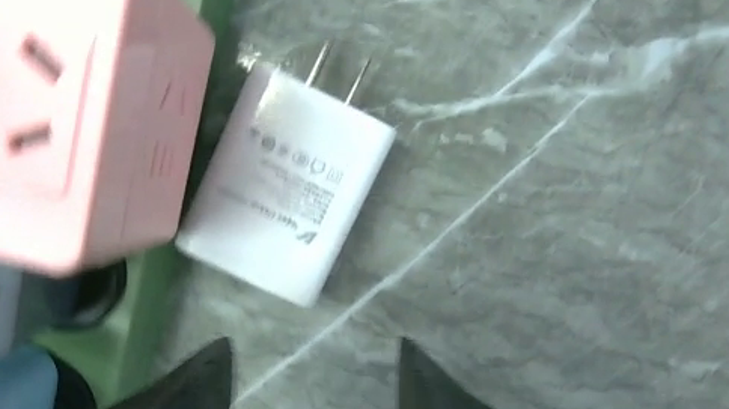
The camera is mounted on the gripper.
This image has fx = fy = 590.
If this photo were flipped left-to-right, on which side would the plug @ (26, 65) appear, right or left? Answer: right
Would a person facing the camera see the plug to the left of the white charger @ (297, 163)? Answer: no
